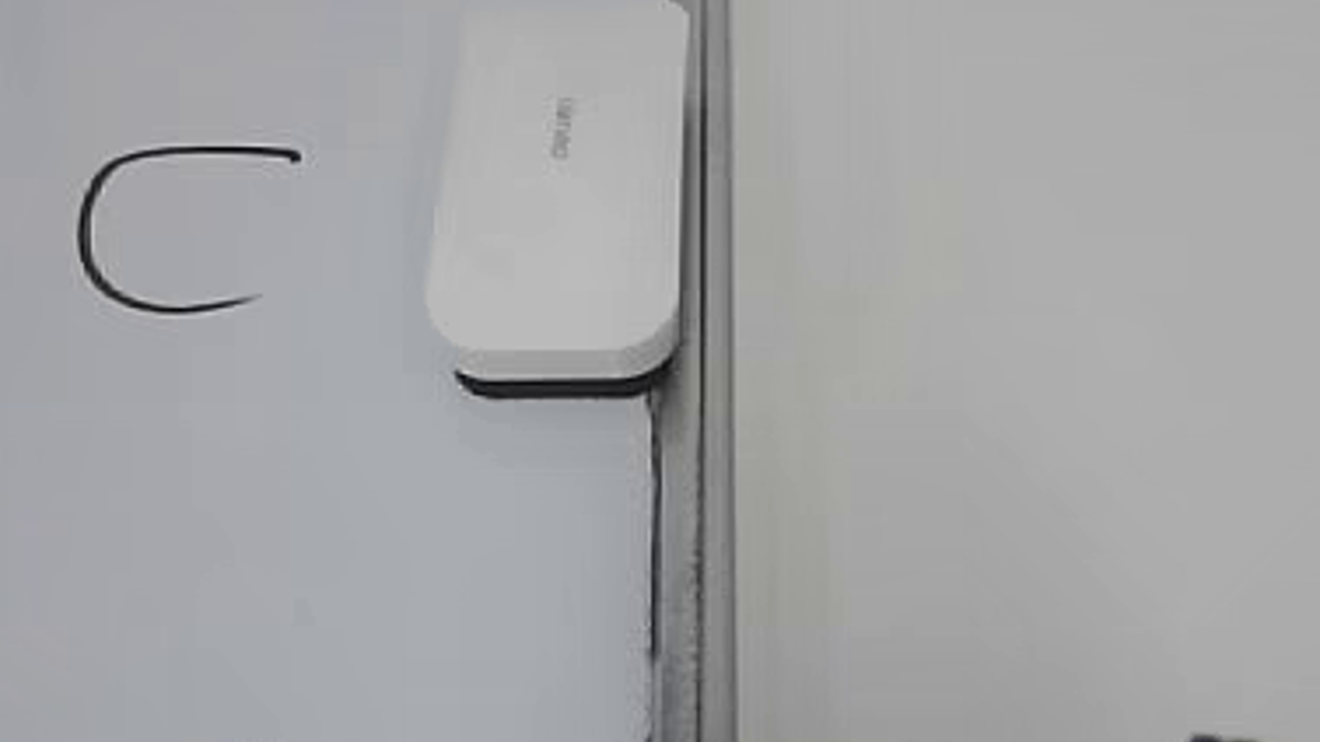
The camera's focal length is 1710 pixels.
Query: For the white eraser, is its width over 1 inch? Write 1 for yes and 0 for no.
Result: 1
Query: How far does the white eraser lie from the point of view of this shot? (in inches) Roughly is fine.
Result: The distance between the camera and the white eraser comes out to 16 inches.
